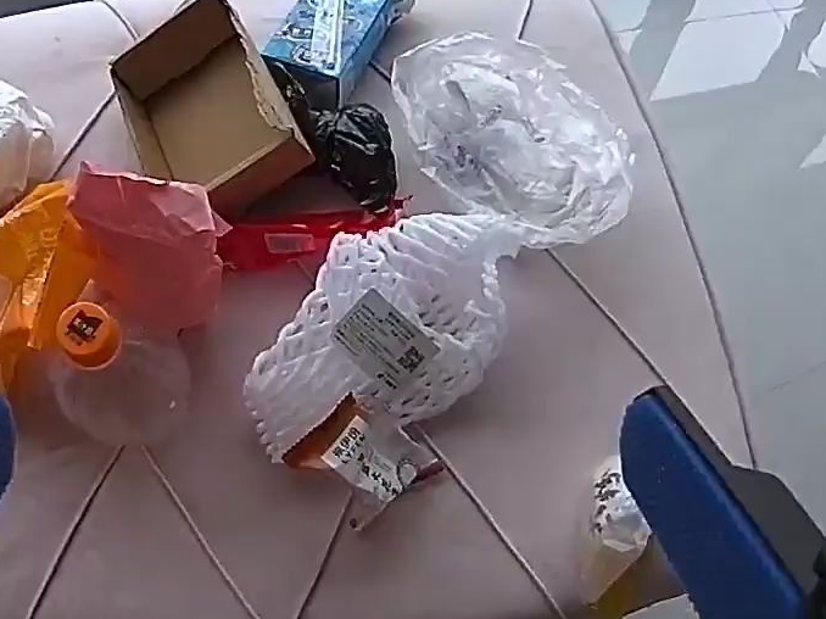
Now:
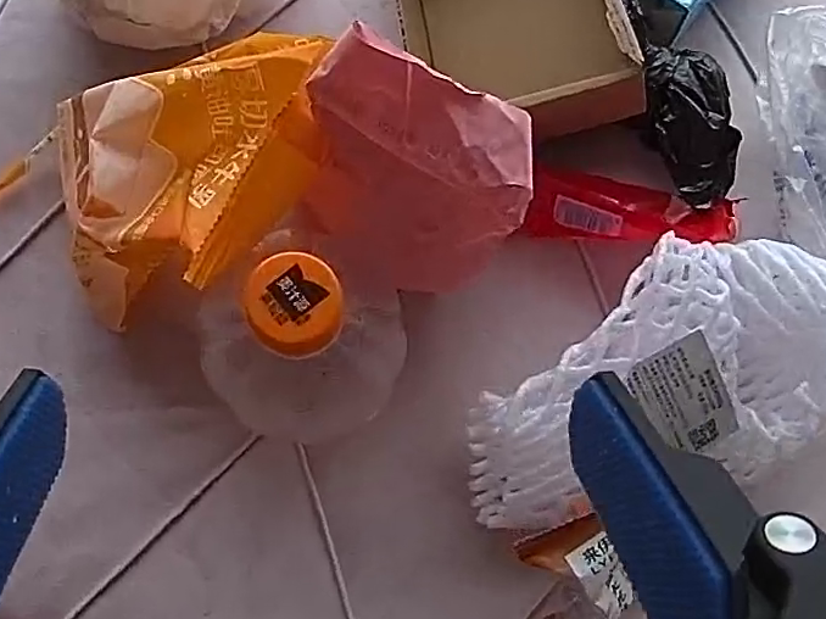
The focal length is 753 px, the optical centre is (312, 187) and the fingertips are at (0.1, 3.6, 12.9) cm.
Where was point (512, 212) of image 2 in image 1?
[210, 248]
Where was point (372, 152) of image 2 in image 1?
[118, 239]
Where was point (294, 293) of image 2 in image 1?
[83, 325]
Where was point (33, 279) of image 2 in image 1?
out of view
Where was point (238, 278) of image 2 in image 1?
[64, 340]
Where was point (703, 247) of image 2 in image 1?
[366, 235]
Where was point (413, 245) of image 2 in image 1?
[174, 293]
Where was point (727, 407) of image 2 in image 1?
[419, 335]
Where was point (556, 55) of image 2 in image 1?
[242, 141]
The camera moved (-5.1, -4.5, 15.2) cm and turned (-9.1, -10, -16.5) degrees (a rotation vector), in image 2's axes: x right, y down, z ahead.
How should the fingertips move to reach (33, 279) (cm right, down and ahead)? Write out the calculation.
Match in image 1: out of view, so can't triangulate
Estimated depth ≈ 34.8 cm
Right of the camera ≈ -13.6 cm
Down from the camera ≈ 4.5 cm
From the fingertips = (right, down, depth) − fingertips = (-13.6, 4.5, 34.8) − (0.1, 3.6, 12.9) = (-13.7, 0.9, 21.9) cm
Between the fingers? no
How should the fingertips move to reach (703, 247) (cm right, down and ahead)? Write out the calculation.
Match in image 1: (366, 235)
Lens distortion: too large to triangulate
Estimated depth ≈ 27.7 cm
Right of the camera ≈ 16.0 cm
Down from the camera ≈ 2.5 cm
From the fingertips = (right, down, depth) − fingertips = (16.0, 2.5, 27.7) − (0.1, 3.6, 12.9) = (15.9, -1.1, 14.8) cm
Between the fingers? no
